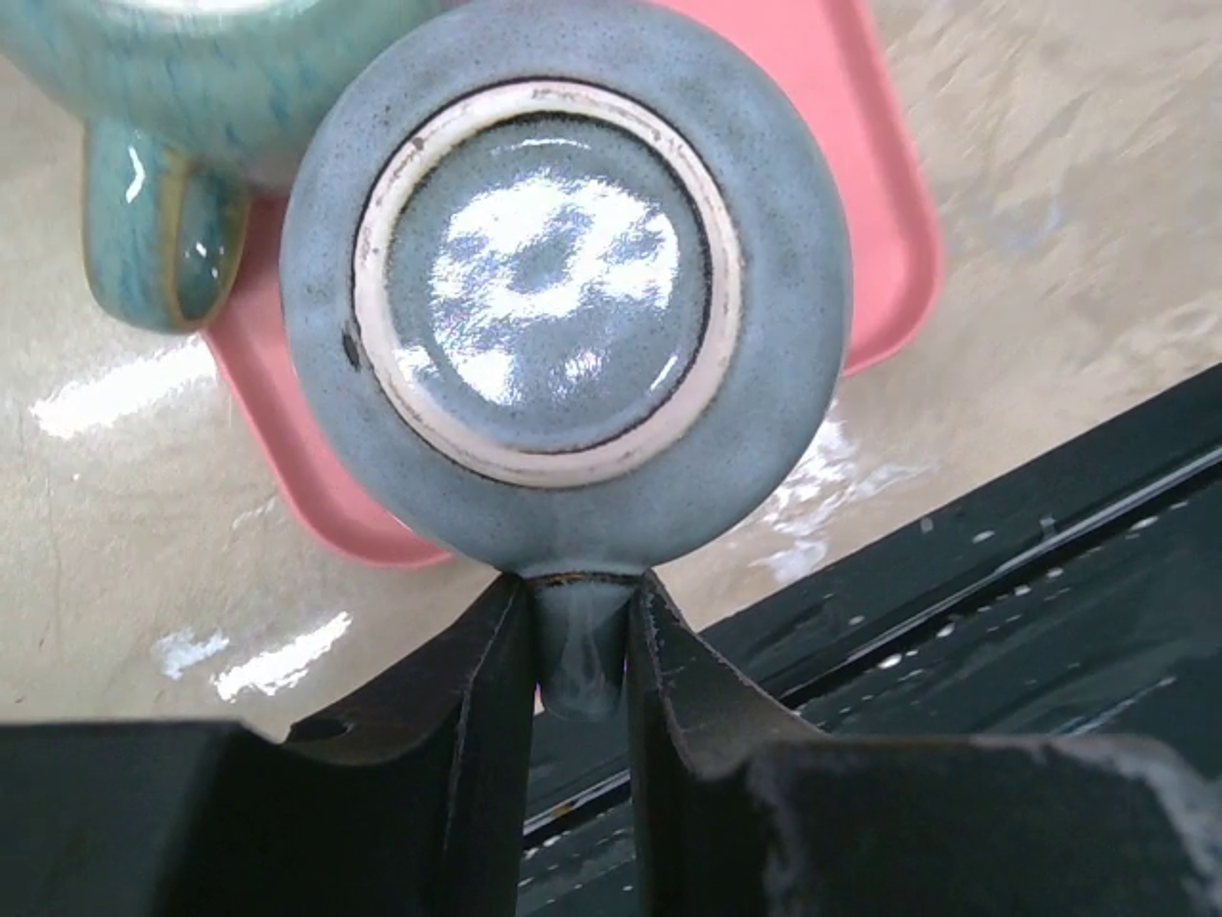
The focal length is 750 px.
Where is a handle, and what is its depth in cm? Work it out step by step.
Pixel: (163, 218)
Opposite edges: (157, 331), (169, 148)
Size in the image = √((169 - 157)² + (331 - 148)²) = 183 px
Physical size ≈ 4.0 cm
Distance = focal length · physical size / size in the image = 750 · 4.0 / 183 = 16.4 cm
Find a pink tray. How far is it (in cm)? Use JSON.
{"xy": [816, 46], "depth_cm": 23.7}
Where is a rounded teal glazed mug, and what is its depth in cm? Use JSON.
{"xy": [201, 96], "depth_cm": 13.7}
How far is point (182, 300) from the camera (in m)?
0.162
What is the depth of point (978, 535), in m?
0.270
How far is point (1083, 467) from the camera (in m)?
0.276
